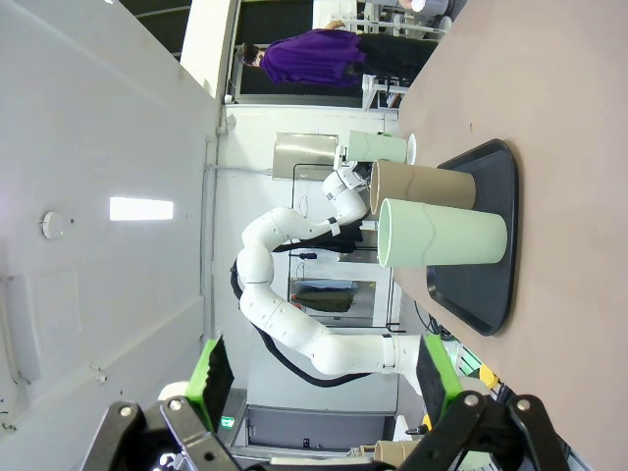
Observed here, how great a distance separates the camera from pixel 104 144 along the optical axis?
7.007ft

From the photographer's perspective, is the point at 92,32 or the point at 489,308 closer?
the point at 489,308

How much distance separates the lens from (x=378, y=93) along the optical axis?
3.426 meters

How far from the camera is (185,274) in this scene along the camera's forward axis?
3.758 m

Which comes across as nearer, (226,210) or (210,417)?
(210,417)

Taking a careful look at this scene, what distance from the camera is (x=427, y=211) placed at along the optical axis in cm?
41.3

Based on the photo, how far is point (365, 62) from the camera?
7.175 ft

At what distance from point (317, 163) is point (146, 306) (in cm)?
266.1

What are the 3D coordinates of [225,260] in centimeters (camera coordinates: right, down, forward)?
(-121.1, 19.5, 443.9)

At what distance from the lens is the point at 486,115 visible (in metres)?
0.469

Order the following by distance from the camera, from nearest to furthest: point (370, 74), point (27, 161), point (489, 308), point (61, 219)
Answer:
1. point (489, 308)
2. point (27, 161)
3. point (61, 219)
4. point (370, 74)

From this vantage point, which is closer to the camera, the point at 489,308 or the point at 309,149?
the point at 489,308

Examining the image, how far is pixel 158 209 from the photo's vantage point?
3091mm

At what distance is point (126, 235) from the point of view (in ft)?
8.293

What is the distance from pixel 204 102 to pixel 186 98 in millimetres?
578

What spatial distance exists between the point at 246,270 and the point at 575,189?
931mm

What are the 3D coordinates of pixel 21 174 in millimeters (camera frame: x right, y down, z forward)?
(-1563, -372, 1364)

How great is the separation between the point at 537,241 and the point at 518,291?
6.9 centimetres

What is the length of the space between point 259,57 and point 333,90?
223.1cm

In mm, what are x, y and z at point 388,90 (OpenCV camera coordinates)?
(610, -1384, 2948)

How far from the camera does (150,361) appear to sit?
9.442 feet

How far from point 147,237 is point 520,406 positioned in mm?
3217

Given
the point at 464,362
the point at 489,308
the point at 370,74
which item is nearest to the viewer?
the point at 489,308
